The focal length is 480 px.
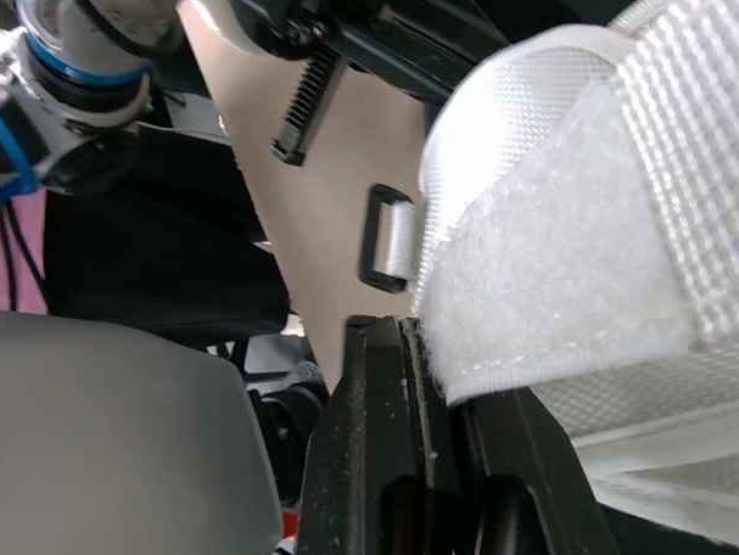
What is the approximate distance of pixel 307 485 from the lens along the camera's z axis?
58 millimetres

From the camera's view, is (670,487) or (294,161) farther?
(294,161)

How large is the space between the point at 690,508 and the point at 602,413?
23mm

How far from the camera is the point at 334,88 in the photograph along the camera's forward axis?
0.176 m

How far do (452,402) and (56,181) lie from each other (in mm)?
312

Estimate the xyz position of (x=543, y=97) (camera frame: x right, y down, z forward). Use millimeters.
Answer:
(37, -39, 102)

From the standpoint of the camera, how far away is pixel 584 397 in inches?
3.32

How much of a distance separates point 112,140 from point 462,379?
30.0 centimetres

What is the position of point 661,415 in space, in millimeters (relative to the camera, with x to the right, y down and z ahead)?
(50, 24, 80)

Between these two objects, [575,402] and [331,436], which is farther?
[575,402]

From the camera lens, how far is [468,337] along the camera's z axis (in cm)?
6.5

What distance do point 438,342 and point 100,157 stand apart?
297 mm

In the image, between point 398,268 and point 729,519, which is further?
point 398,268

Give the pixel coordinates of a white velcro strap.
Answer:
(559, 268)

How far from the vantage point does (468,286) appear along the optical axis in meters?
0.067

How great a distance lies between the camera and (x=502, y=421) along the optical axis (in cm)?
6.1

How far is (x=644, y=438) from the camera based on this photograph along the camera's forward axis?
0.270 ft

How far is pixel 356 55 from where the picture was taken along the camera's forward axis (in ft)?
0.459
